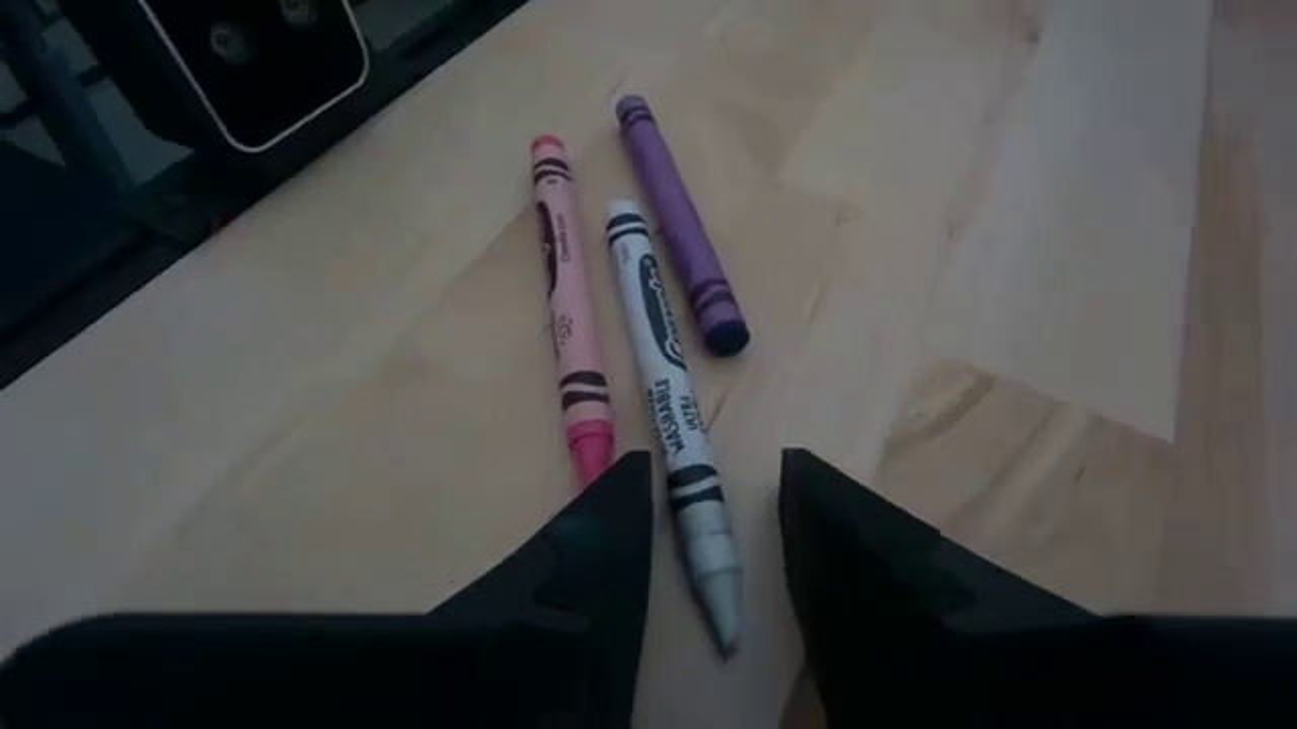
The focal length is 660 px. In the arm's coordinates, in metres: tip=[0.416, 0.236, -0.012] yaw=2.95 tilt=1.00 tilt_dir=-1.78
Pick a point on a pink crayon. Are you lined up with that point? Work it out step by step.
Pink crayon: pixel (582, 383)
Going straight down, the gripper lands at: (717, 479)
Offset right in the image ≈ -0.023 m
Offset up in the image ≈ 0.012 m
Image right, in the arm's axes = (cos(yaw), sin(yaw)) = (cos(2.95), sin(2.95)) = (-0.982, 0.190)
Image up, in the arm's axes = (-sin(yaw), cos(yaw)) = (-0.190, -0.982)
Move = offset right · image right + offset up · image up = -0.023 · (-0.982, 0.190) + 0.012 · (-0.190, -0.982) = (0.020, -0.016) m
New position = tip + move = (0.416, 0.236) + (0.020, -0.016) = (0.436, 0.220) m
Length of the move = √(0.020² + (-0.016)²) = 0.026 m
Lined up (within 0.02 m)? 0.026 ≥ 0.02, so no
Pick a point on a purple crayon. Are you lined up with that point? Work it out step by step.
Purple crayon: pixel (696, 262)
Going straight down, the gripper lands at: (717, 479)
Offset right in the image ≈ -0.003 m
Offset up in the image ≈ 0.039 m
Image right, in the arm's axes = (cos(yaw), sin(yaw)) = (cos(2.95), sin(2.95)) = (-0.982, 0.190)
Image up, in the arm's axes = (-sin(yaw), cos(yaw)) = (-0.190, -0.982)
Move = offset right · image right + offset up · image up = -0.003 · (-0.982, 0.190) + 0.039 · (-0.190, -0.982) = (-0.004, -0.039) m
New position = tip + move = (0.416, 0.236) + (-0.004, -0.039) = (0.412, 0.197) m
Length of the move = √((-0.004)² + (-0.039)²) = 0.039 m
Lined up (within 0.02 m)? 0.039 ≥ 0.02, so no
